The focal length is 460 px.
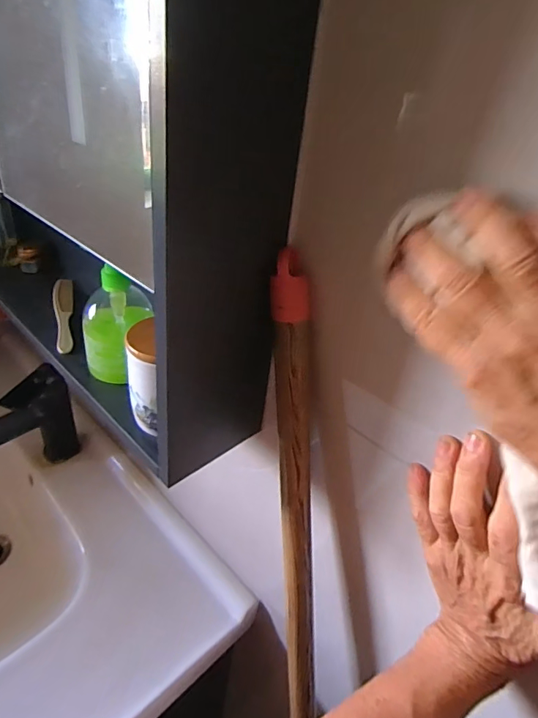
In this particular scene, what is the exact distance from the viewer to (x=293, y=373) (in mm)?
366

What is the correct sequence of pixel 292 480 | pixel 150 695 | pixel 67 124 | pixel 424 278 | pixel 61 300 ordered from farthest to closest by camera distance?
pixel 61 300
pixel 150 695
pixel 292 480
pixel 67 124
pixel 424 278

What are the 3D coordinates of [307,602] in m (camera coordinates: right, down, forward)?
(0.032, 0.224, 0.457)

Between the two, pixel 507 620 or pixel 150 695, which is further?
pixel 150 695

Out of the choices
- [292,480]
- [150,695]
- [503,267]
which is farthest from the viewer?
[150,695]

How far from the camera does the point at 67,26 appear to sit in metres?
0.26

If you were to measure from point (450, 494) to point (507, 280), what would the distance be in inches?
5.89

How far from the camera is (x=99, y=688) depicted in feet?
1.66

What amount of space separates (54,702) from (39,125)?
56.5cm

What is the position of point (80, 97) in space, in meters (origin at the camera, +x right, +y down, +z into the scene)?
(-0.126, -0.174, 0.284)

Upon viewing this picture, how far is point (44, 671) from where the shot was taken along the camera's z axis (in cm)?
51.5

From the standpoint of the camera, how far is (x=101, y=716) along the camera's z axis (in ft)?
1.60

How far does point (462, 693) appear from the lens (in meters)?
0.31

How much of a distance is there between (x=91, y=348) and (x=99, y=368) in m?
0.02

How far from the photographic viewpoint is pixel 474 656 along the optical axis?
0.32m

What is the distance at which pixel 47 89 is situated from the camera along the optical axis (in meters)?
0.30

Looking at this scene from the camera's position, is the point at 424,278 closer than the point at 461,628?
Yes

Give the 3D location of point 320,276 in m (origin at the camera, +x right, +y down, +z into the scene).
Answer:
(0.036, -0.064, 0.350)

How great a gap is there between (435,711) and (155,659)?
1.126 ft

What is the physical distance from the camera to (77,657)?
52.9cm

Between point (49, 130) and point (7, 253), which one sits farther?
point (7, 253)

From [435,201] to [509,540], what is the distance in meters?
0.20

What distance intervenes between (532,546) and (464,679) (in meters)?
0.11
